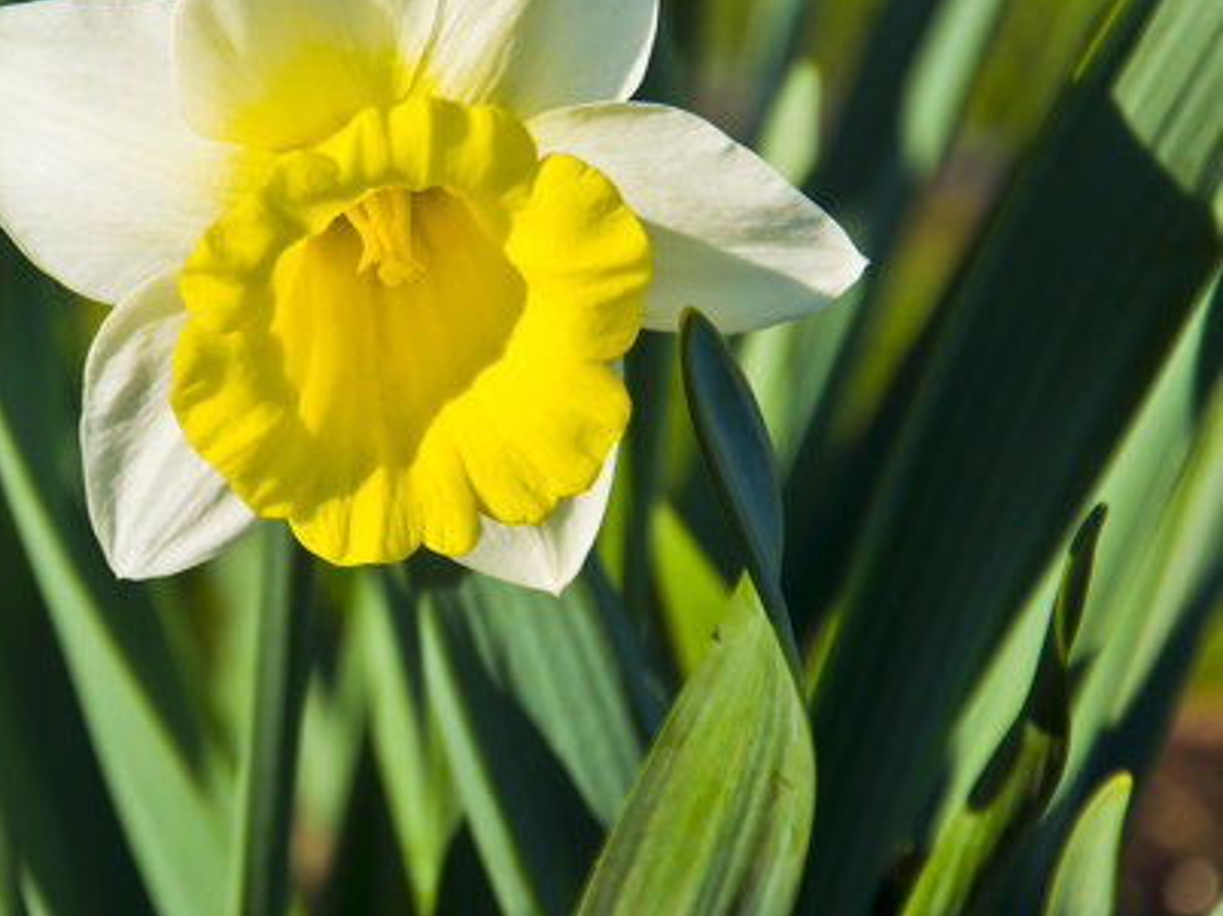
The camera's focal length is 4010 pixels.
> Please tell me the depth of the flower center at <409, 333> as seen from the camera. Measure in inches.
It's roughly 14.1 in from the lens.
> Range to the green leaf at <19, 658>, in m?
It's about 0.405 m away.
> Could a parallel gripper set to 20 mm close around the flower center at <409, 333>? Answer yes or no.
no
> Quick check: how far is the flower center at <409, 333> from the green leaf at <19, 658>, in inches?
~2.8 in
